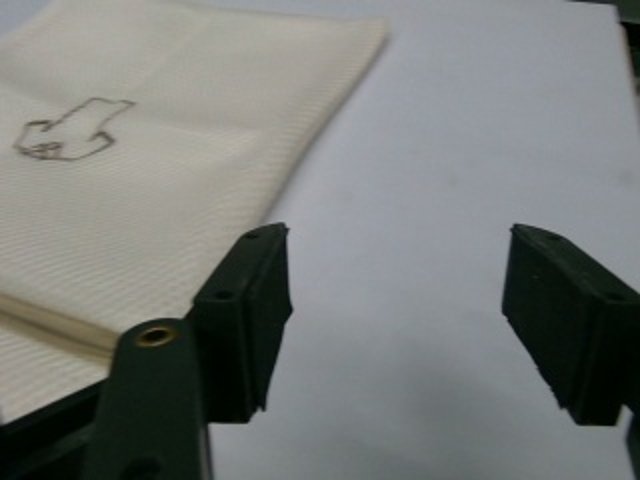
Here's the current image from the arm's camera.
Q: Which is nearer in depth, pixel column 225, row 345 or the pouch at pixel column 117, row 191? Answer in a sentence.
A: Of pixel column 225, row 345 and the pouch at pixel column 117, row 191, nearest the camera position is pixel column 225, row 345.
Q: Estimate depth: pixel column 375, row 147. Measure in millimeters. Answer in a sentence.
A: The distance between the lens and pixel column 375, row 147 is 244 mm.
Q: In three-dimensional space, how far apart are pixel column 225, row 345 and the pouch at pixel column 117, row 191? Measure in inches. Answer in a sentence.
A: The distance from pixel column 225, row 345 to the pouch at pixel column 117, row 191 is 7.4 in.
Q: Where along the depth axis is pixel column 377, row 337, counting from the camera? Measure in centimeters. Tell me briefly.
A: Pixel column 377, row 337 sits 16.7 cm from the camera.
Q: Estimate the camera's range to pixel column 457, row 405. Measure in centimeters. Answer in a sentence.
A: From the lens, pixel column 457, row 405 is about 14.7 cm away.
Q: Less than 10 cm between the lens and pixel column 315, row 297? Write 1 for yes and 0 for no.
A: 0
